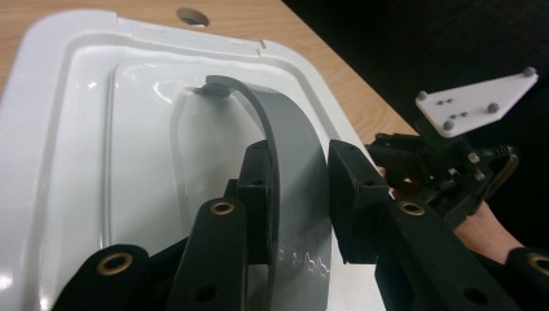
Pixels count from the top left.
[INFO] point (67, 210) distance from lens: 4.0 inches
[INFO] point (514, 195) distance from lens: 39.3 inches
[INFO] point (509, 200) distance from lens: 39.9 inches
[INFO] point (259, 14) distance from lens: 20.8 inches
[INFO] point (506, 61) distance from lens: 37.4 inches
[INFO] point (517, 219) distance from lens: 39.8 inches
